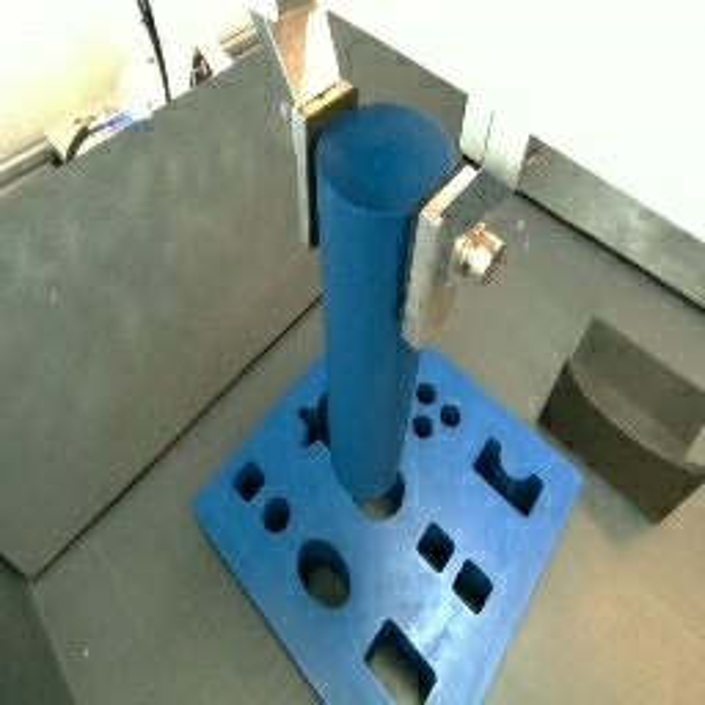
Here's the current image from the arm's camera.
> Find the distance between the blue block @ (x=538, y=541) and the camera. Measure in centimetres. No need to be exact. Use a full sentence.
The photo places the blue block @ (x=538, y=541) at a depth of 32 centimeters.
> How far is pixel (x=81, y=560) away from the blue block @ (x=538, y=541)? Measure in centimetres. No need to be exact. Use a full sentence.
The straight-line distance between pixel (x=81, y=560) and the blue block @ (x=538, y=541) is 37 centimeters.
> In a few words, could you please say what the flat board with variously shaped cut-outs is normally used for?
Inserting matching shaped pieces
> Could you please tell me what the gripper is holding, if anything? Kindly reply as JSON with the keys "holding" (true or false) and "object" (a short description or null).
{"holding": true, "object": "blue cylinder"}
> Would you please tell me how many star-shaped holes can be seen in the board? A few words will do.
One star-shaped hole
